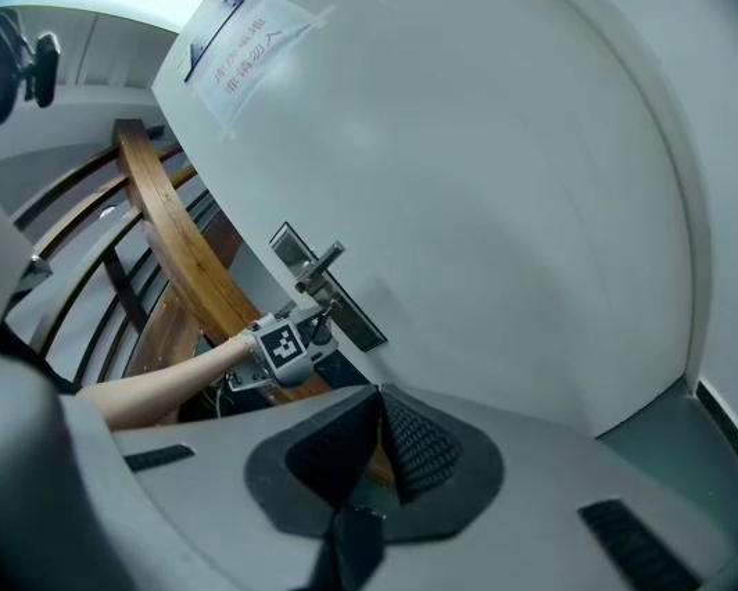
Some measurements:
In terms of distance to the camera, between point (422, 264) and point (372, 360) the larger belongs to point (372, 360).
